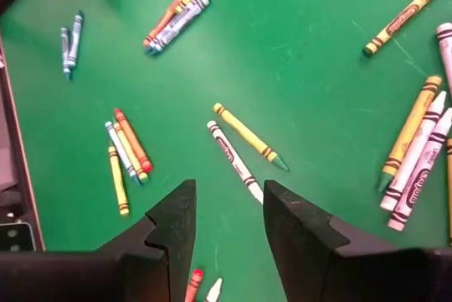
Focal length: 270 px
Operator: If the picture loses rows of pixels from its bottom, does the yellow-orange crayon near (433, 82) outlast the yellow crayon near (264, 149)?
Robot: Yes.
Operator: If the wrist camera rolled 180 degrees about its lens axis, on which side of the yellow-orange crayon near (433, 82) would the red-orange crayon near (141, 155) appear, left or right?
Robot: Right.
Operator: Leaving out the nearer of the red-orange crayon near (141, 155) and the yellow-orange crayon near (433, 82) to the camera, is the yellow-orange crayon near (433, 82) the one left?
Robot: No.
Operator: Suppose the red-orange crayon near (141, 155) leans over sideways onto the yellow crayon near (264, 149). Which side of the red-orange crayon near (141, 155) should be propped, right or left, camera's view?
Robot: Right.
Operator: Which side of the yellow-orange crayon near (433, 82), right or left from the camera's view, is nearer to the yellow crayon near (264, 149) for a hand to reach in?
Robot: Left.
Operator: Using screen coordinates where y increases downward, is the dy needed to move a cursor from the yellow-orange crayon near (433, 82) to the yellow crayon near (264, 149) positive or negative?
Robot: Positive.
